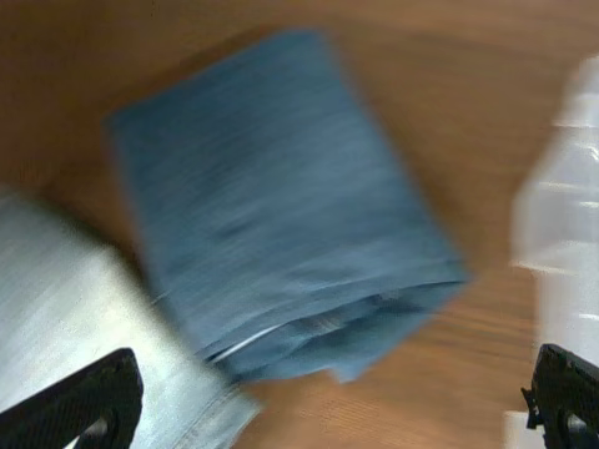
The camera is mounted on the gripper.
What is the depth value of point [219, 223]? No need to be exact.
27 centimeters
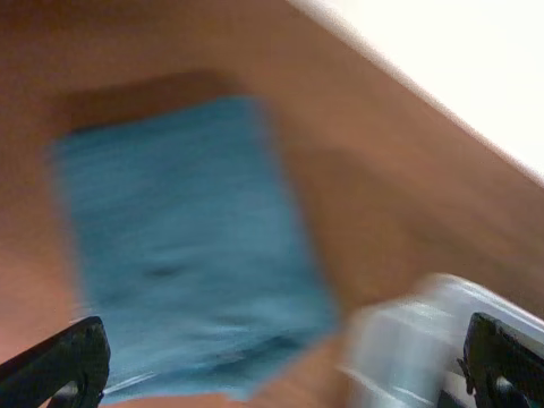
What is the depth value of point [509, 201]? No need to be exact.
45 centimeters
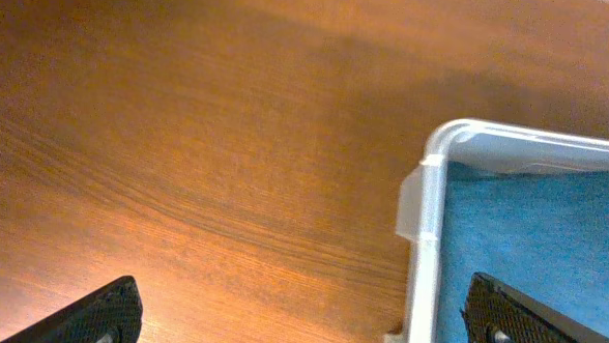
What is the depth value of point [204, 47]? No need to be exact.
40 centimeters
